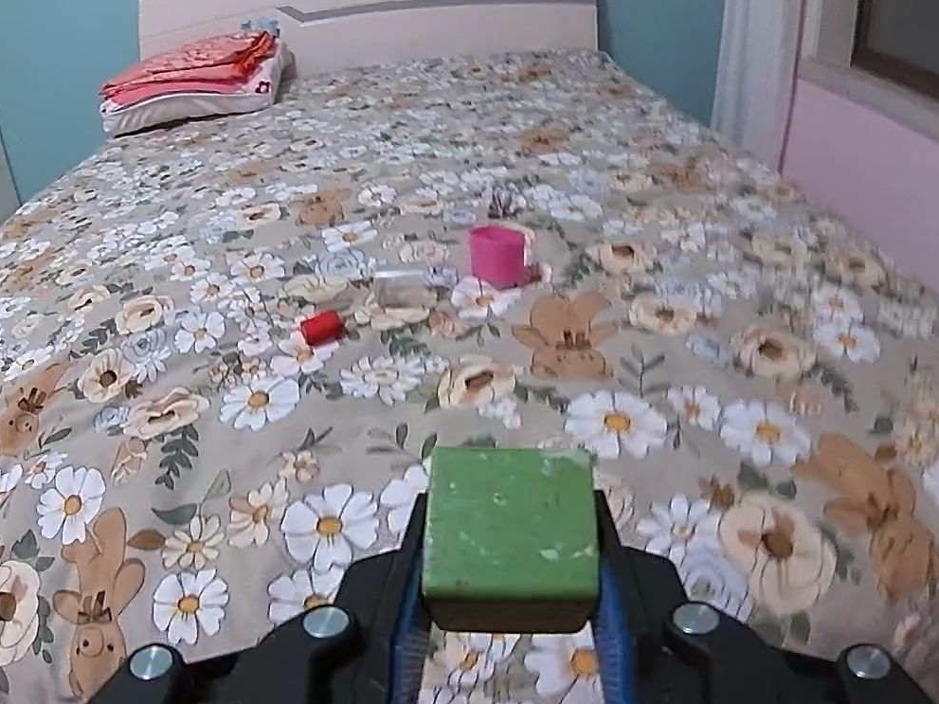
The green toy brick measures 0.029 meters across.
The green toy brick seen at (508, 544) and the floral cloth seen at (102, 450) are 0.506 meters apart.
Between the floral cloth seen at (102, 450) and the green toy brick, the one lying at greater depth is the floral cloth.
